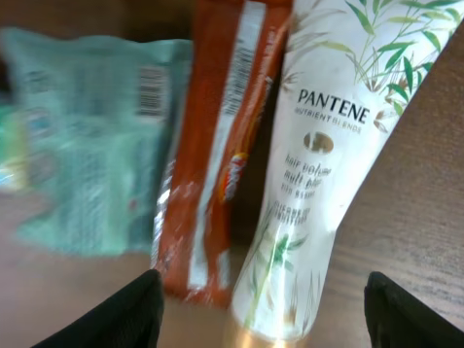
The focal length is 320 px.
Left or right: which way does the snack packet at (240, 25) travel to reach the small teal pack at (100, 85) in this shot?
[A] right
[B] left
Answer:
[B]
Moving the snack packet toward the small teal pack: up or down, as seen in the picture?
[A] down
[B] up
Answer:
[A]
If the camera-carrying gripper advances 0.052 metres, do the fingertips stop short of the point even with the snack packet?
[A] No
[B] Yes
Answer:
[B]
